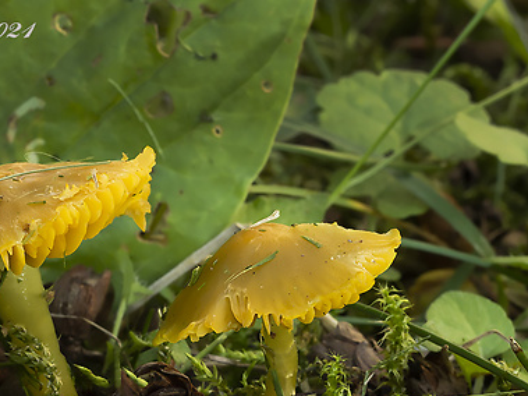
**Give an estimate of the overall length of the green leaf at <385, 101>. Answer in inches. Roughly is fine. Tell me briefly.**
About 1 inch.

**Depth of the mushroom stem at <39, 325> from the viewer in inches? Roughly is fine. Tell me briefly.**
Maybe 5 inches.

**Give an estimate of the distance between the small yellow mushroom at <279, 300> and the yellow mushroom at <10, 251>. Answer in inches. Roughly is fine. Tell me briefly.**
1 inch

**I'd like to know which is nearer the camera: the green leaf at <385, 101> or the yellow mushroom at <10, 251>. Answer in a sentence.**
It's the yellow mushroom.

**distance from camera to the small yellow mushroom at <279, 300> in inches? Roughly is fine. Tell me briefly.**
Somewhere near 5 inches.

